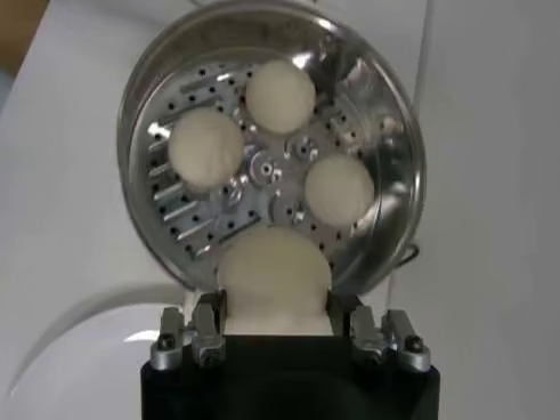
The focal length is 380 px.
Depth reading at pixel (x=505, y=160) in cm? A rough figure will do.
73 cm
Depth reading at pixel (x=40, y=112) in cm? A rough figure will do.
48 cm
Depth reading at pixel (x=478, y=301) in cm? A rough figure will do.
64 cm
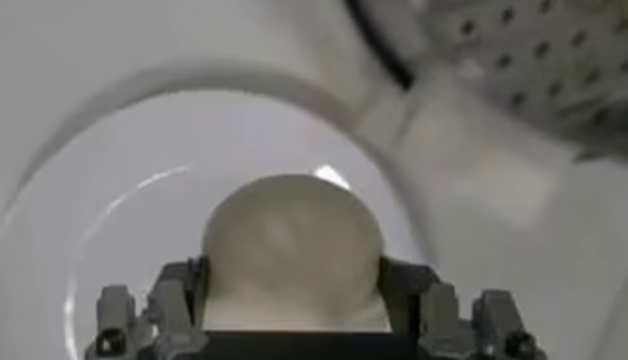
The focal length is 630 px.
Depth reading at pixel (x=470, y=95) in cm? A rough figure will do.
28 cm
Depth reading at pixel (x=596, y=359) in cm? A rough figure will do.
54 cm
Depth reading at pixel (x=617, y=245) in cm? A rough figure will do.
54 cm
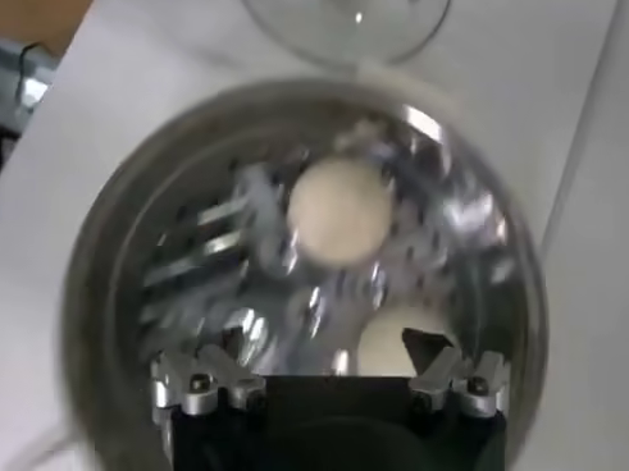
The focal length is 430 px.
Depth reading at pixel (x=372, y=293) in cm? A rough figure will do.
33 cm
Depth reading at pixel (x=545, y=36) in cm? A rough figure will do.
59 cm
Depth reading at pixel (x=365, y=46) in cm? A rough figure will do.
53 cm
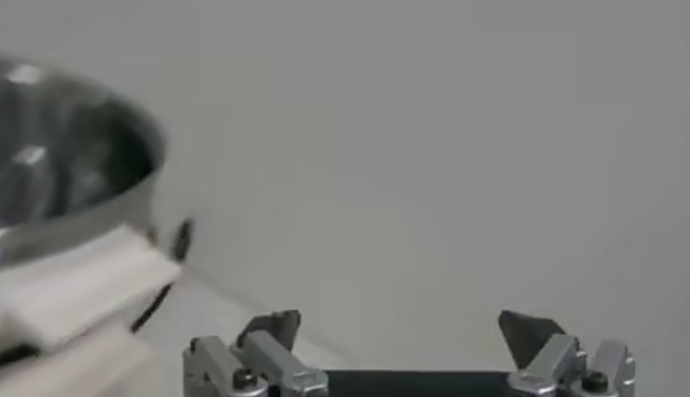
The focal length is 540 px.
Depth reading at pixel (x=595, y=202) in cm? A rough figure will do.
42 cm
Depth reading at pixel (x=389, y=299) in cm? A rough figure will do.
55 cm
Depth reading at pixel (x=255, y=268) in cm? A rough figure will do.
59 cm
